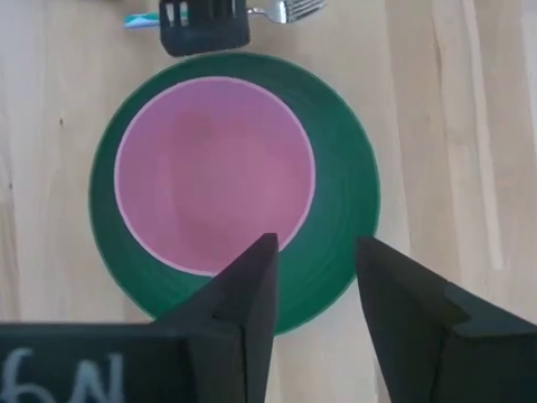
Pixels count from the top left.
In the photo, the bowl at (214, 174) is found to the left of the gripper.
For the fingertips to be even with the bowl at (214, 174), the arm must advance 230 millimetres.
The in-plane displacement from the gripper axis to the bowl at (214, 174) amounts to 76 millimetres left and 39 millimetres down.
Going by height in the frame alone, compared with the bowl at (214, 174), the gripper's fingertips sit lower.
